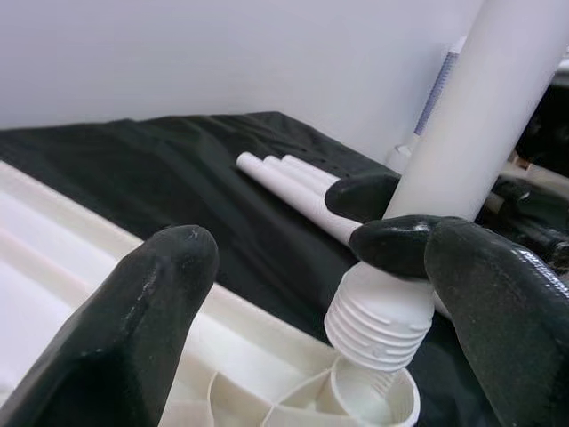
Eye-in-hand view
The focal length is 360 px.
Q: Is the surface at (229,165) more than 0.3m from where the picture was taken?
A: Yes
B: No
A: A
Q: hey which is further back, the surface at (275,268) or the surface at (510,78)
A: the surface at (510,78)
B: the surface at (275,268)
A: B
Q: Which lies at a shorter distance from the camera: the surface at (308,207) or the surface at (505,321)?
A: the surface at (308,207)
B: the surface at (505,321)
A: B
Q: depth check: the surface at (484,133) vs the surface at (314,165), which is farther
A: the surface at (484,133)
B: the surface at (314,165)
A: B
Q: Judging from the image, how far is the surface at (275,268) from the surface at (484,133)?
A: 2.376m
B: 1.100m
C: 0.509m
D: 0.236m
A: D
Q: How far is it from the surface at (308,207) over to the surface at (505,321)?
A: 0.336m
B: 1.497m
C: 0.709m
D: 3.161m
A: A
